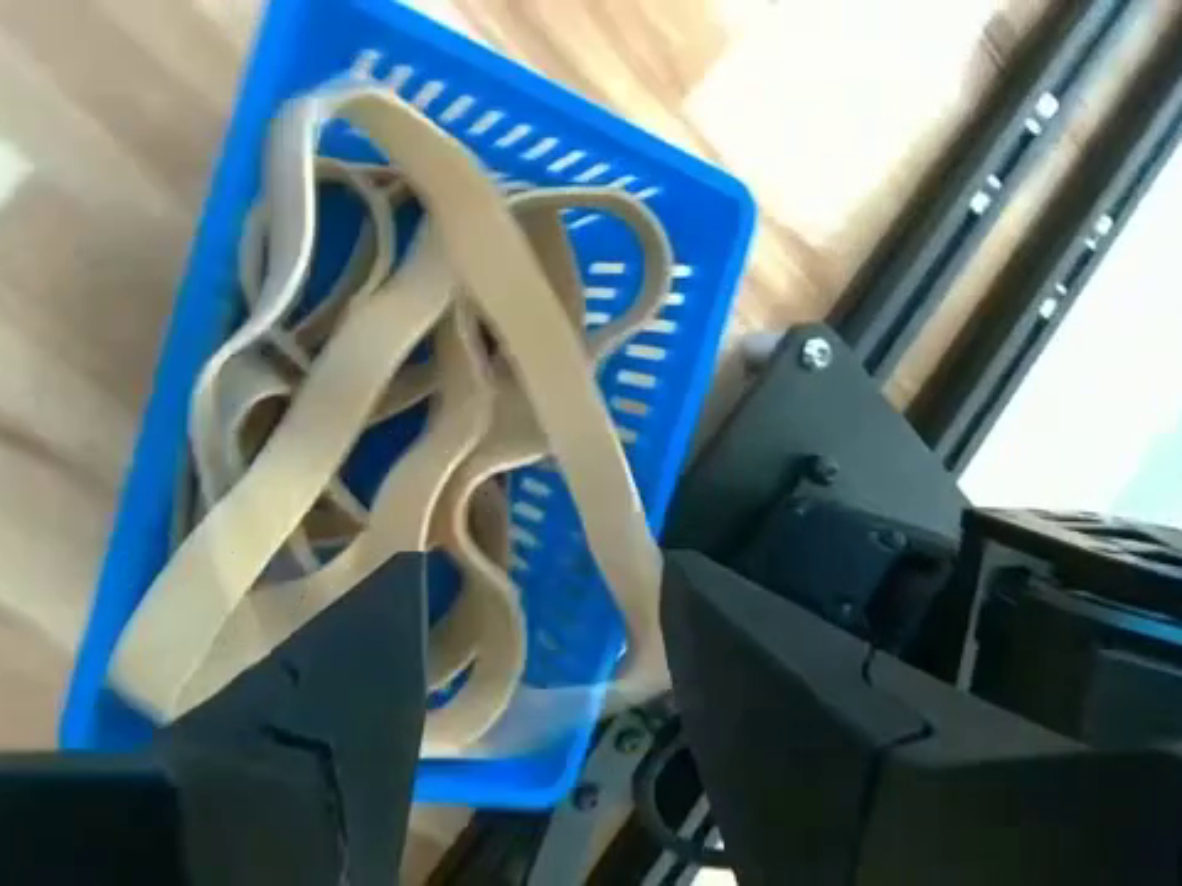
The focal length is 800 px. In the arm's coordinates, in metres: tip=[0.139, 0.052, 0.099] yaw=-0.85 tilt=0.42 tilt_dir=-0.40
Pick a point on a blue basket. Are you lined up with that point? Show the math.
Blue basket: at (547, 139)
Where the gripper would land: (403, 467)
Gap right in the image ≈ 0.030 m
Gap up in the image ≈ 0.071 m
Image right, in the arm's axes = (cos(yaw), sin(yaw)) = (cos(-0.85), sin(-0.85)) = (0.660, -0.751)
Image up, in the arm's axes = (-sin(yaw), cos(yaw)) = (0.751, 0.660)
Move = gap right · image right + gap up · image up = 0.030 · (0.660, -0.751) + 0.071 · (0.751, 0.660) = (0.073, 0.024) m
Goal = tip + move = (0.139, 0.052) + (0.073, 0.024) = (0.212, 0.076) m
Distance to move = √(0.073² + 0.024²) = 0.077 m
Lined up (within 0.02 m)? 0.077 ≥ 0.02, so no
